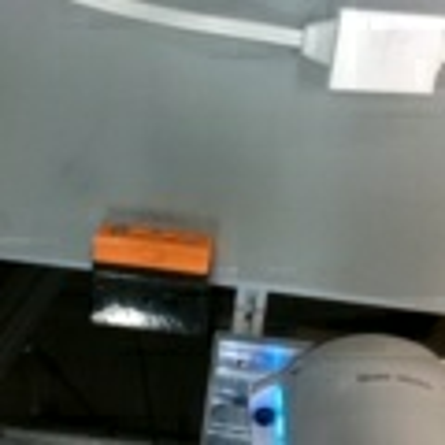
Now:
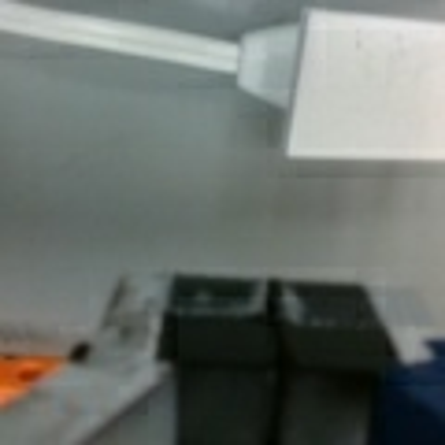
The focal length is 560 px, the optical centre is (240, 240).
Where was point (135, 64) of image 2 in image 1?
[243, 43]
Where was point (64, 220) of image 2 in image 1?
[196, 140]
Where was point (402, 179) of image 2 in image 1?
[403, 111]
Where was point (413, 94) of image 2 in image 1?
[401, 50]
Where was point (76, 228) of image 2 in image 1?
[203, 144]
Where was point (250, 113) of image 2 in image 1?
[309, 70]
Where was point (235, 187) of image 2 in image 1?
[299, 117]
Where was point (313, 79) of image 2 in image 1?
[345, 43]
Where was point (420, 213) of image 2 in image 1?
[416, 133]
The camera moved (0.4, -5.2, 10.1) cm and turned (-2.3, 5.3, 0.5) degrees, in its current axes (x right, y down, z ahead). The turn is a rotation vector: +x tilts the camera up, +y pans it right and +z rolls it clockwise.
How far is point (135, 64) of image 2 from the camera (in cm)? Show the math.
Same point in image 1: (243, 43)
Lens distortion: small
Corrected for the turn = (243, 43) rotated by (2.3, -5.3, -0.5) degrees = (189, 17)
Disparity in x = 189 - 135 = 54 px
Pixels from centre = 189 - 240 = -51 px
Depth = (focal length × move right - pixels from centre × move ahead) / disparity = (560 × 0.4 - (-51) × 10.1) / 54 = (224 - (-515.1)) / 54 = 739.1 / 54 = 13.7 cm
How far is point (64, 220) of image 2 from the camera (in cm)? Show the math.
Same point in image 1: (196, 140)
Lens distortion: small
Corrected for the turn = (196, 140) rotated by (2.3, -5.3, -0.5) degrees = (142, 116)
Disparity in y = 116 - 220 = -104 px
Pixels from centre = 116 - 240 = -124 px
Depth = (focal length × move down - pixels from centre × move ahead) / disparity = (560 × (-5.2) - (-124) × 10.1) / (-104) = (-2912 - (-1252.4)) / (-104) = -1659.6 / (-104) = 16.0 cm
